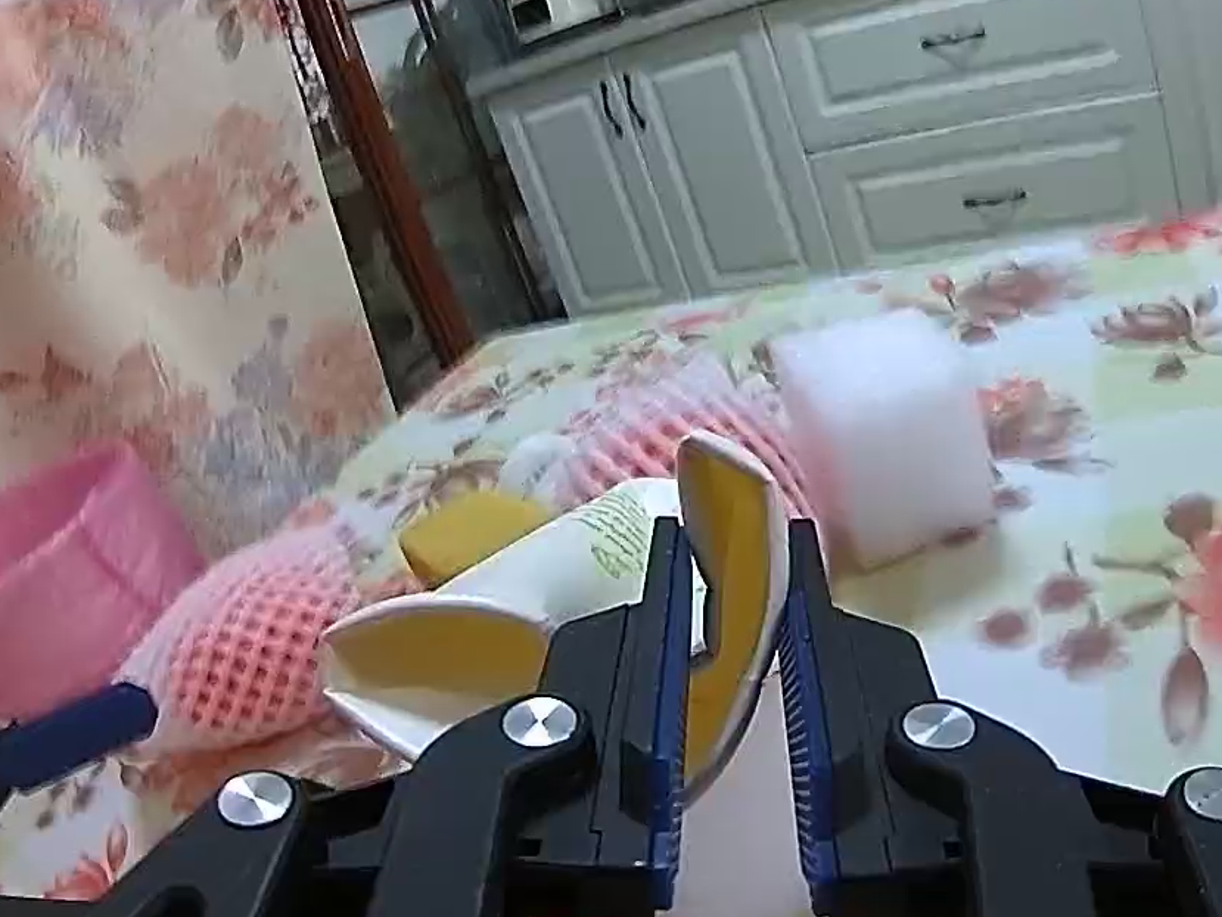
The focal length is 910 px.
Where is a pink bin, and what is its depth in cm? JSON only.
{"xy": [21, 611], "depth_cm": 33.3}
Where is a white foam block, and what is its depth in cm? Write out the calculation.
Location: (880, 397)
Opposite edges: (858, 322), (925, 545)
Span in pixels = sqrt((925 - 858)^2 + (545 - 322)^2) = 233 px
True span: about 7.6 cm
Distance = focal length * true span / span in pixels = 910 * 7.6 / 233 = 29.7 cm
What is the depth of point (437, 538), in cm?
34.2
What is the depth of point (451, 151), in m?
2.317
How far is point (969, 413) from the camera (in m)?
0.275
